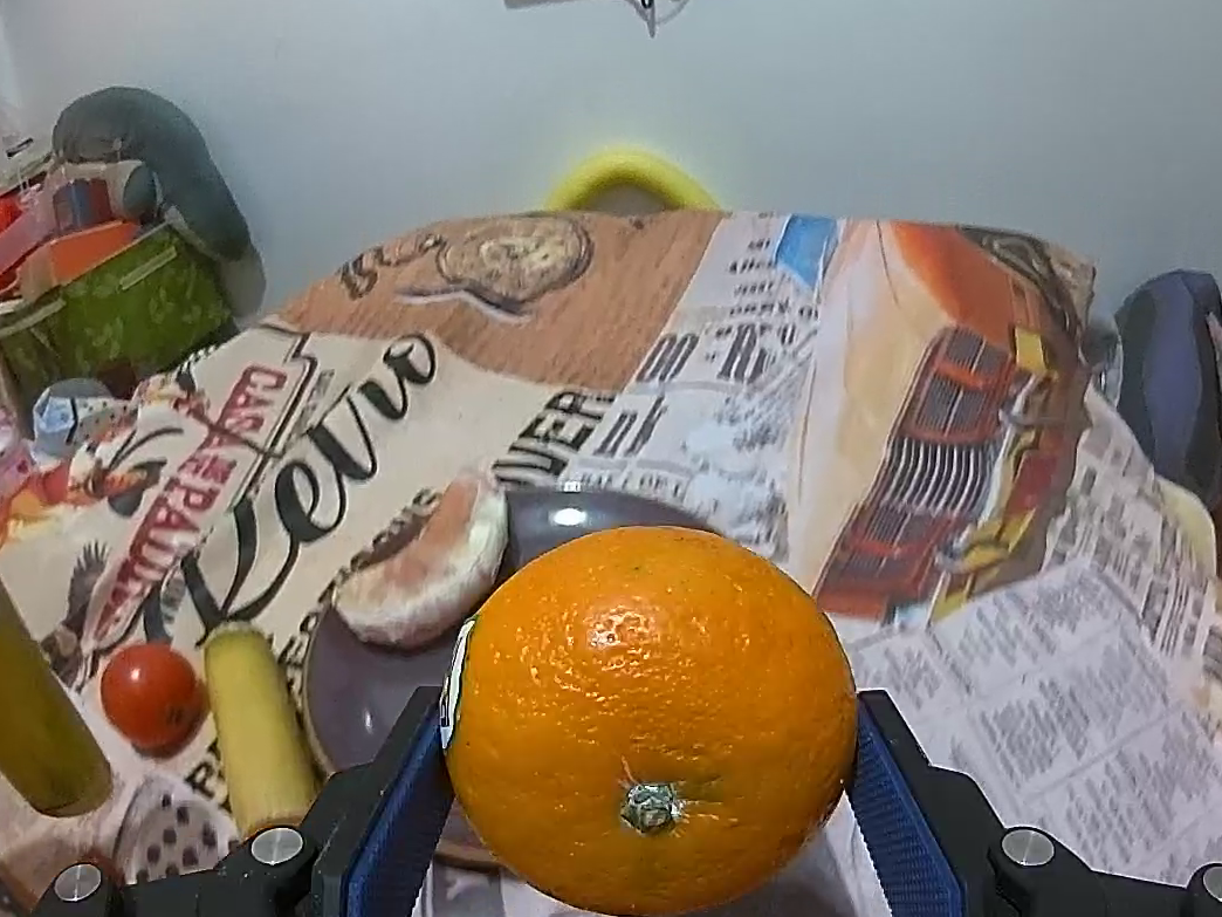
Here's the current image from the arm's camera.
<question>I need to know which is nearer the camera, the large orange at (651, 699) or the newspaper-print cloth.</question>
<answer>the large orange</answer>
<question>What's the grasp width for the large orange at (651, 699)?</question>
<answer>5.7 cm</answer>
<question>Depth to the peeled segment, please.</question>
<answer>30.2 cm</answer>
